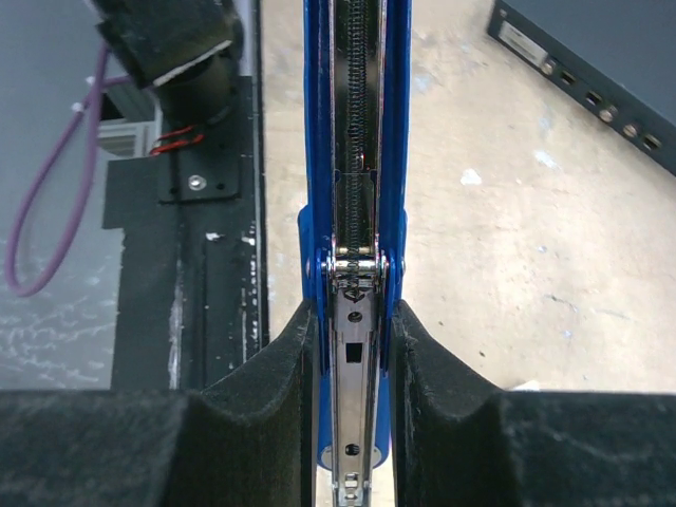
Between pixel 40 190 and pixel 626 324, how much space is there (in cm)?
49.9

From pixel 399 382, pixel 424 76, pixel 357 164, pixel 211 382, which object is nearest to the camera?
pixel 399 382

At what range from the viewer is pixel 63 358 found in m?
0.355

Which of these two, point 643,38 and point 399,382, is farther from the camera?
point 643,38

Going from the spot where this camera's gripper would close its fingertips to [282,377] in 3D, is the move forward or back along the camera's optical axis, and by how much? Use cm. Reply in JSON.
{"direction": "back", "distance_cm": 6.5}

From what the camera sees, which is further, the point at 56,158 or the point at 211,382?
the point at 56,158

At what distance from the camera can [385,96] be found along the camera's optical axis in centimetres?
11.2

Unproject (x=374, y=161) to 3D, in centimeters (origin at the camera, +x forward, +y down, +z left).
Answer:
(10.9, -2.2, -0.9)

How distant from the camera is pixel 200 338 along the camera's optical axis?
35.6 cm

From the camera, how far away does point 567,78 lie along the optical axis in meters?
0.405

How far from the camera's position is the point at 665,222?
37.1 cm

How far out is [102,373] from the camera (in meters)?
0.349

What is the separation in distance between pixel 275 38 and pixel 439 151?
8.01 inches

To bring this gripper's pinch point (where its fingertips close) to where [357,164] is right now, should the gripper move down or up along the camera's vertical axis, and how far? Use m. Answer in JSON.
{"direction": "up", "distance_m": 0.039}

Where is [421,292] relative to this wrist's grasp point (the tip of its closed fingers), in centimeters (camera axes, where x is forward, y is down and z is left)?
(21.4, 1.3, -6.1)

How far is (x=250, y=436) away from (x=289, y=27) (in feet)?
1.595

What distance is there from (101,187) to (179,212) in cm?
7.5

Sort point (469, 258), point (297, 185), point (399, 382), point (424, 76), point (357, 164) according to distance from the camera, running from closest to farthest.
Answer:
point (399, 382), point (357, 164), point (469, 258), point (297, 185), point (424, 76)

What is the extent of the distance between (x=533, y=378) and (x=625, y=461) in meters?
0.340

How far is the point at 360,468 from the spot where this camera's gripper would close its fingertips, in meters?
0.058

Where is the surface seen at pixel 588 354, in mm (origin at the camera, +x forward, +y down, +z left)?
(339, 77, -192)

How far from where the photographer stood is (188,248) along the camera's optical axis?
1.253 ft

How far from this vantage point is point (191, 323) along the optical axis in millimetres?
360

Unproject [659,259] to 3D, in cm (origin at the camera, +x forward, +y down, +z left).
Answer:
(36.1, 0.5, -26.4)

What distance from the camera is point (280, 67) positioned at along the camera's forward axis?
0.449 m

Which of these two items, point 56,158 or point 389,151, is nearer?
point 389,151

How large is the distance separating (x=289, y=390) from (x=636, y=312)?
1.193 feet
